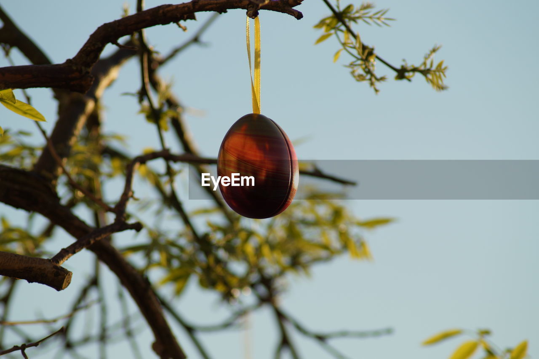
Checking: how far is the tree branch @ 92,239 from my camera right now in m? around 0.427 meters
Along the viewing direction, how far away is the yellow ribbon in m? around 0.437 meters
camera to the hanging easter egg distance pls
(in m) around 0.433 meters
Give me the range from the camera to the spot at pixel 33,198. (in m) around 0.528 meters
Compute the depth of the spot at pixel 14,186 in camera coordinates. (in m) around 0.523 meters
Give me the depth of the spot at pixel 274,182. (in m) around 0.433 meters
